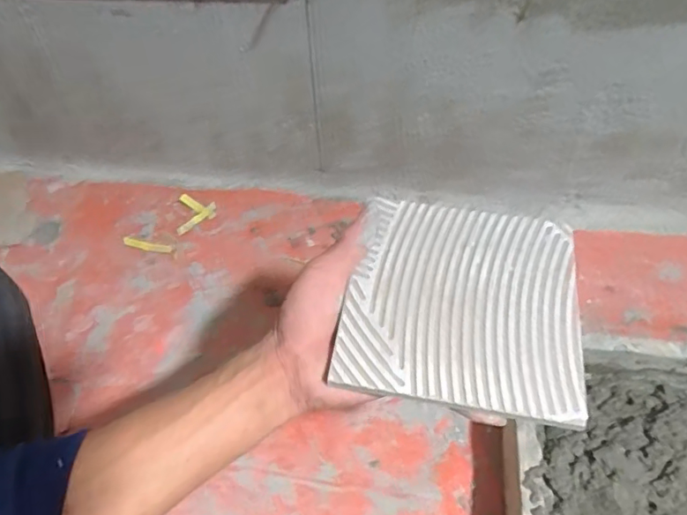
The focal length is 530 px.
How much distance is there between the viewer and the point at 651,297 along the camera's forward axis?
28.32 inches

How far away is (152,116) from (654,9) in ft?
2.054

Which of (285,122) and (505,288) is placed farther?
(285,122)

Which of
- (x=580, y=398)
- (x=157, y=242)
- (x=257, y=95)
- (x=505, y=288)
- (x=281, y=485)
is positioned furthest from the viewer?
(x=157, y=242)

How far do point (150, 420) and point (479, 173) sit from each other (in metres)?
0.581

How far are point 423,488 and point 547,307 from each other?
0.334 meters

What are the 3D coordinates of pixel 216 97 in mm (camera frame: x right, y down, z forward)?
(-169, -213, 709)

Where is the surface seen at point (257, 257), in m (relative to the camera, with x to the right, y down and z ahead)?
(-0.122, -0.001, 0.761)

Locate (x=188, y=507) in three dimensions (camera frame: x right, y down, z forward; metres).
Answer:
(-0.172, 0.277, 0.591)

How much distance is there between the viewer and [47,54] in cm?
68.9

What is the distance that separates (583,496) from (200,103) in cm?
64.8

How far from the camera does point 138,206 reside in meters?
0.822

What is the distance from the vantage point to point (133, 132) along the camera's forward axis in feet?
2.578

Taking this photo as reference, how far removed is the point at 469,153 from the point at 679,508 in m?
0.465

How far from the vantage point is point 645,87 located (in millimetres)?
622

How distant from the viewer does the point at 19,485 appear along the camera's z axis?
27.8 centimetres

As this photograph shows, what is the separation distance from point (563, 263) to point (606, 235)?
46.3 cm

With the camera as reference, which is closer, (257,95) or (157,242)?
(257,95)

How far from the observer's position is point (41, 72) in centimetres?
72.1

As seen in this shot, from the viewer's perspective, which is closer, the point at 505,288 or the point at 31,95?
the point at 505,288

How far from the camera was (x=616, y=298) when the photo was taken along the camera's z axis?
72.0cm

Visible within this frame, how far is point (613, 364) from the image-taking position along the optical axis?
58.4 centimetres

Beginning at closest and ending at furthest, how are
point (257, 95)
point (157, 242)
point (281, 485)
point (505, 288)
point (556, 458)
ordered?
point (505, 288)
point (556, 458)
point (281, 485)
point (257, 95)
point (157, 242)
